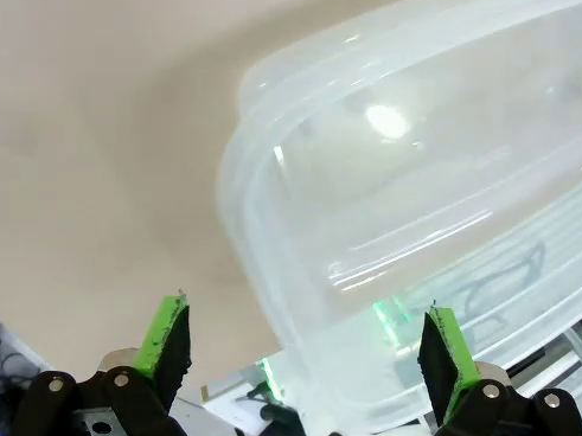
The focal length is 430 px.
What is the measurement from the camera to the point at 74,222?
0.213 metres

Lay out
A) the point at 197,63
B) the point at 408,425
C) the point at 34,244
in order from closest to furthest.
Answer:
the point at 197,63 < the point at 34,244 < the point at 408,425

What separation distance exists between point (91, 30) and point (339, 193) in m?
0.161

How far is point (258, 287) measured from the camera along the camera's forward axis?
0.877 feet

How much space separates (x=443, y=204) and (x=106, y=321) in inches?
9.38

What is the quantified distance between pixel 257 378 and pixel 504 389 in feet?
1.413

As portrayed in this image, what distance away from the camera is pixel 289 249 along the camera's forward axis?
264 millimetres

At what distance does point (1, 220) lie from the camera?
200mm

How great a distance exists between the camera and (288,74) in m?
0.202

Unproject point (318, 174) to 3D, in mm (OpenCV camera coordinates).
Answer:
(15, -24, 239)

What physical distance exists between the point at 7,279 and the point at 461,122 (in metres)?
0.294

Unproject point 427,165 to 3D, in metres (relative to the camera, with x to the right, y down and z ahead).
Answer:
(0.085, -0.032, 0.257)

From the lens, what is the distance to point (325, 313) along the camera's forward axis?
1.008ft

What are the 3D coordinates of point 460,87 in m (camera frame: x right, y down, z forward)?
(0.100, -0.076, 0.231)

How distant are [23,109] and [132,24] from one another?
6.7 cm

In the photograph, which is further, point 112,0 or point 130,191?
point 130,191

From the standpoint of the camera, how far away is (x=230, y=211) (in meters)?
0.234

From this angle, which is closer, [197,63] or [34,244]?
[197,63]

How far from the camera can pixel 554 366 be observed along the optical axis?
68.8 cm

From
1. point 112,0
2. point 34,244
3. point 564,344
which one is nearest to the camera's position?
point 112,0

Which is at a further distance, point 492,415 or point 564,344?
point 564,344

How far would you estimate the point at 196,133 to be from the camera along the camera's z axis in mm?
206
